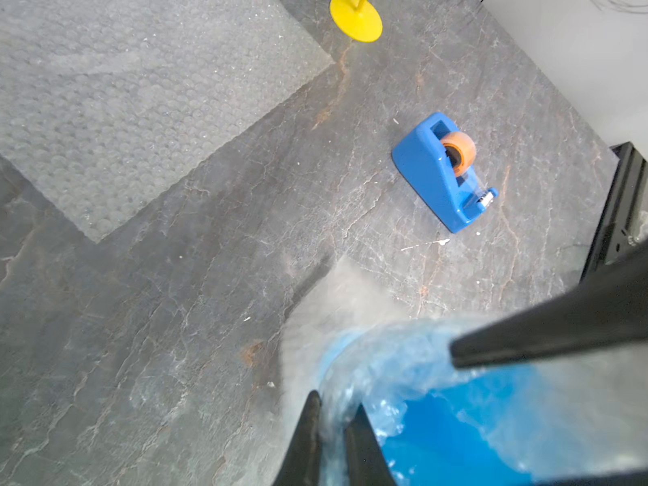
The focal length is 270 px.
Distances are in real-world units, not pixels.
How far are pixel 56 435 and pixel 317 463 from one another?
0.212 meters

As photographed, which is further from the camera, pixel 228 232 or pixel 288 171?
pixel 288 171

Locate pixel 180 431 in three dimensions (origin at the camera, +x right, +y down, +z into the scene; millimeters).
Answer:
(-102, 125, 196)

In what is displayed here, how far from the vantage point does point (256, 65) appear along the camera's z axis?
0.292 meters

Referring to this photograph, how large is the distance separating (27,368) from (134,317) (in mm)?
62

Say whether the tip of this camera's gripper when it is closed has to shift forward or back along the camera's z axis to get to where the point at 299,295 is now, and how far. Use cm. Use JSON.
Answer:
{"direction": "forward", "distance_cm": 15.0}

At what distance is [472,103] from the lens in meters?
0.391

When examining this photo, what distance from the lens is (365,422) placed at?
7.5 centimetres

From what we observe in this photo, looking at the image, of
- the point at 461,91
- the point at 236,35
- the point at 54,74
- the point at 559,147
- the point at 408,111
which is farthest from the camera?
the point at 559,147

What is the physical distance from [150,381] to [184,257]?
87 mm

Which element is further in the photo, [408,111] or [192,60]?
[408,111]

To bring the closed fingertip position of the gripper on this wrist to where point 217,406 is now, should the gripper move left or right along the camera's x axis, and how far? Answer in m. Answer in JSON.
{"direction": "left", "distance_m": 0.083}

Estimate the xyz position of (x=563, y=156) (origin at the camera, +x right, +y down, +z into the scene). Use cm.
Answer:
(39.1, -13.3, 43.0)

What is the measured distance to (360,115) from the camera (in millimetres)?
320

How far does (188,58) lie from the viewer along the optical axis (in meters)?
0.270

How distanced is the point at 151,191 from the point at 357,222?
7.31 inches

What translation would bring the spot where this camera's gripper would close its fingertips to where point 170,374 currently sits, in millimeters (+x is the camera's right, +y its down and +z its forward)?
(-115, 39, 108)

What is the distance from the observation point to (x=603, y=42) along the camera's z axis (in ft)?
1.411

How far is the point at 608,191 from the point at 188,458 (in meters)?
0.667

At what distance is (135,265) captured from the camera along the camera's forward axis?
0.213 m

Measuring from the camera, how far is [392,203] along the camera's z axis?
0.992 feet

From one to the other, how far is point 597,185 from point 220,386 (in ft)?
2.014

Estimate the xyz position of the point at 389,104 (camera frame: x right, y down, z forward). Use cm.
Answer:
(8.2, -16.2, 33.9)

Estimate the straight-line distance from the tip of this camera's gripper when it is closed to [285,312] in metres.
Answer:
0.147

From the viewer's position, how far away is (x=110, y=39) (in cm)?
25.1

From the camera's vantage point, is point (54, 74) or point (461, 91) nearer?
point (54, 74)

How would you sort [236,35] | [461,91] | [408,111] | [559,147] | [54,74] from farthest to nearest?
[559,147] > [461,91] > [408,111] > [236,35] > [54,74]
